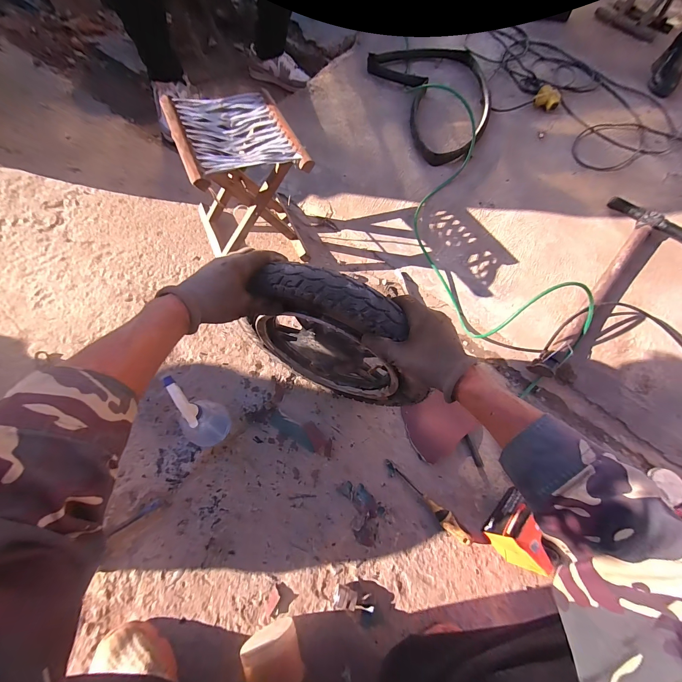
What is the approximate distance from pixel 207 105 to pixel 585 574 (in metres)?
0.953

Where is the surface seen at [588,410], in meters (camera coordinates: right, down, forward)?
(0.645, 0.182, 0.757)

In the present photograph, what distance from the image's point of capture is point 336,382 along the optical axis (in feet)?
2.066

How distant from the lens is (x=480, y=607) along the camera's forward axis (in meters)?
0.539

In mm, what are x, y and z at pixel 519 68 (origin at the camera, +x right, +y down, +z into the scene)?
(661, -1011, 1080)

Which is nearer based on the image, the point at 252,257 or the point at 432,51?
the point at 252,257

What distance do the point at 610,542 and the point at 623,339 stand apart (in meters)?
0.785

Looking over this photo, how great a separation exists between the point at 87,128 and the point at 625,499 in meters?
1.523

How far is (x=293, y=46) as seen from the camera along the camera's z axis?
1.258 m

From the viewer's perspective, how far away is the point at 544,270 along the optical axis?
840mm

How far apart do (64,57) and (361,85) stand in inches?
45.25

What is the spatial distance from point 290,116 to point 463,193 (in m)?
0.643

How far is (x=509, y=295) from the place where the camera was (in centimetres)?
83.0

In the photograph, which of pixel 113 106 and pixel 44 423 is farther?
pixel 113 106

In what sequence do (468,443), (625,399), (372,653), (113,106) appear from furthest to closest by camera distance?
1. (113,106)
2. (625,399)
3. (468,443)
4. (372,653)

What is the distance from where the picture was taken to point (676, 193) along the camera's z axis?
950 mm

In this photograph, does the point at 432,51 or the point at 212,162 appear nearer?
the point at 212,162

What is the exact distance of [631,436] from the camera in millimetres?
734

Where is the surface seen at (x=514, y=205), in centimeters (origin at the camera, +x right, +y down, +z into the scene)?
(54.3, -42.3, 91.1)

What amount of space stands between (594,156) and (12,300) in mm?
1731

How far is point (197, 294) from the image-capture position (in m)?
0.333

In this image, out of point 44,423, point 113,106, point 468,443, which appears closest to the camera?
point 44,423

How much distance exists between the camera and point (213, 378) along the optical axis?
2.211 feet
